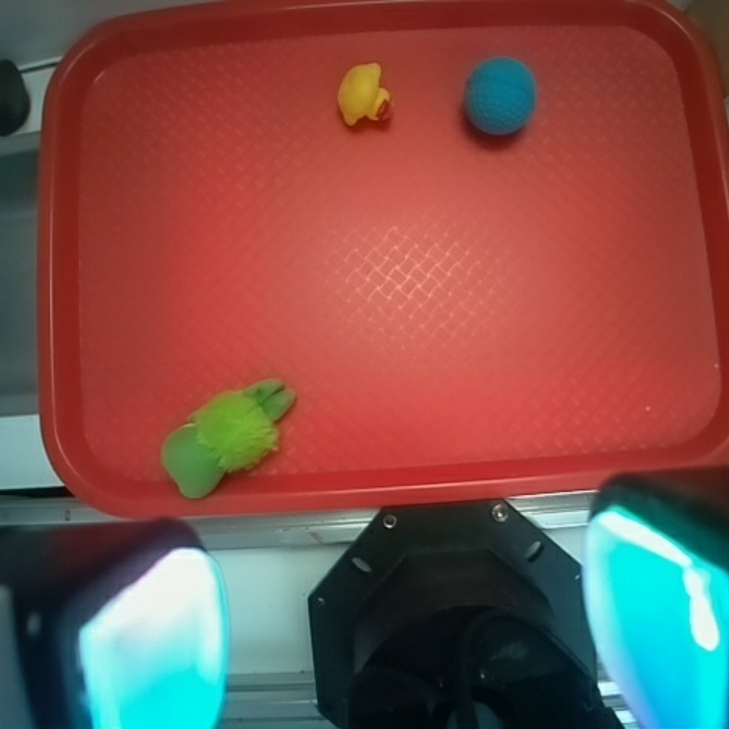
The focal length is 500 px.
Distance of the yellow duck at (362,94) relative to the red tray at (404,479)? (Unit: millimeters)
Estimated: 215 mm.
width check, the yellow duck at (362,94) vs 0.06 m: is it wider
No
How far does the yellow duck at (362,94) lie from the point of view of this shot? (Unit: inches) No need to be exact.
11 in.
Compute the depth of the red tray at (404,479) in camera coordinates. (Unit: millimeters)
The red tray at (404,479) sits about 268 mm away.
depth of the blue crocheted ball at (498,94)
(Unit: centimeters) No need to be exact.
I'd estimate 27 cm.
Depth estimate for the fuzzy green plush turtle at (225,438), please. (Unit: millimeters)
Around 256 mm.
